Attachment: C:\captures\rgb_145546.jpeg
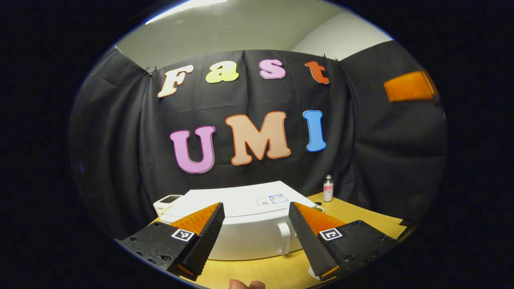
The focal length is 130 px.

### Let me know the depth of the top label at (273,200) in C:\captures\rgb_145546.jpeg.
0.326 m

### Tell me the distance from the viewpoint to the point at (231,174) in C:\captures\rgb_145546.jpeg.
0.695 m

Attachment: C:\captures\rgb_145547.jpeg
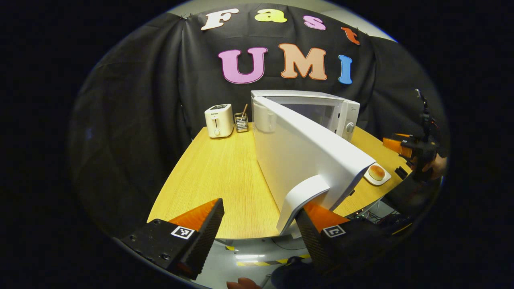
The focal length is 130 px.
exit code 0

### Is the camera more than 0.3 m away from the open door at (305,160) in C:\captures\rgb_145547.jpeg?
no

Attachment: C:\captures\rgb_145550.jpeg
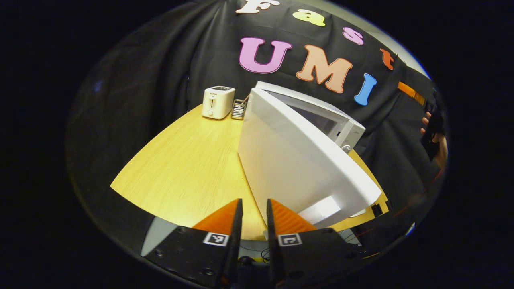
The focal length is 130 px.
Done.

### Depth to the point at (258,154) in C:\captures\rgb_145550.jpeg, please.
0.266 m

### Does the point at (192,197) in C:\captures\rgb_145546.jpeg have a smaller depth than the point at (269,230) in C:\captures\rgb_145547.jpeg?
no

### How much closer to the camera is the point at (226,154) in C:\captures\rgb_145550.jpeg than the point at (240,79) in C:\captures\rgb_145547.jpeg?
0.274 m

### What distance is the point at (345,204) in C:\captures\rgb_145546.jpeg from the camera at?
0.526 m

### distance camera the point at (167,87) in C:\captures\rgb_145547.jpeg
0.541 m

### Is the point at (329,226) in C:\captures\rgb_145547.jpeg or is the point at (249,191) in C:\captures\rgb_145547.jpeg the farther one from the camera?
the point at (249,191) in C:\captures\rgb_145547.jpeg

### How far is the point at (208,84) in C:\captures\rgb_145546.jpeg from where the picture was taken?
0.705 m

